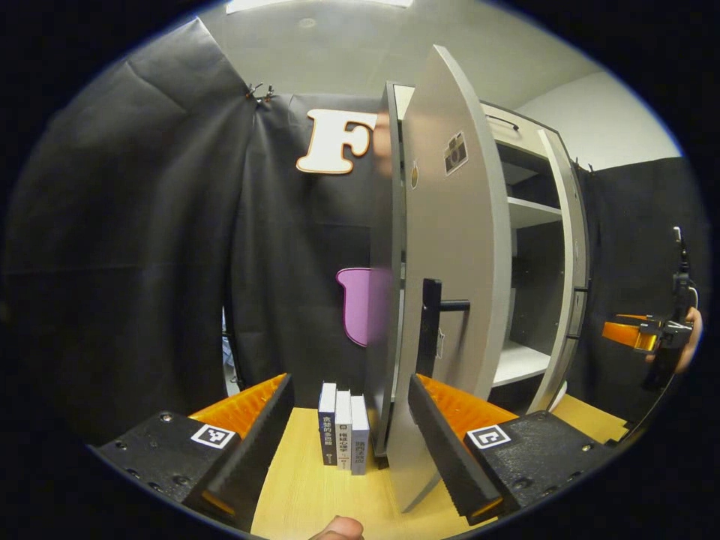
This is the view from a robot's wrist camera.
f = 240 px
**Estimate the depth separation of the spot at (x=275, y=175) relative to the spot at (x=415, y=289). Report lengths in centimetres. A rough figure will do. Just the number.**
36

**Estimate the depth separation of the spot at (x=197, y=142) relative to the spot at (x=146, y=270). Report lengths in centimetres. A rough figure will do. Just the number.**
8

**Estimate the depth separation of the spot at (x=254, y=317) relative to the spot at (x=382, y=205). Report lengths in centimetres. A rough figure will do. Just the number.**
19

**How far off is the spot at (x=146, y=270) from the spot at (x=552, y=346)? Report lengths in centimetres. A rough figure will do. Just the number.**
101

**The spot at (x=552, y=346) is how far from the camera? Report lengths in centimetres. A rough figure will do. Just the number.**
50

